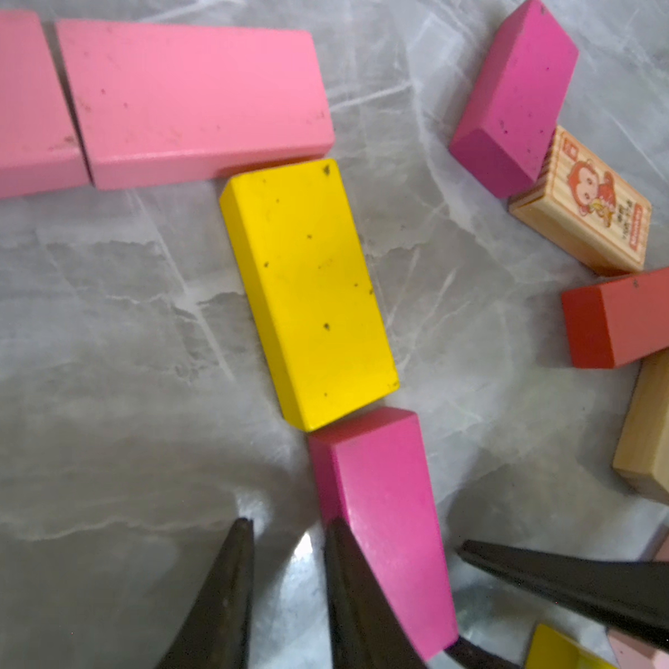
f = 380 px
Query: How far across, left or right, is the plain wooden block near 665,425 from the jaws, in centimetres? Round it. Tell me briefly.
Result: Approximately 15 cm to the right.
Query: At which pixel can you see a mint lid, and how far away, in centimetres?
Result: I don't see the mint lid anywhere in the frame.
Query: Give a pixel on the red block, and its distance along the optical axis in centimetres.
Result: 630,316, 14 cm
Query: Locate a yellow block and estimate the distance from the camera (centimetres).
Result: 309,290, 9 cm
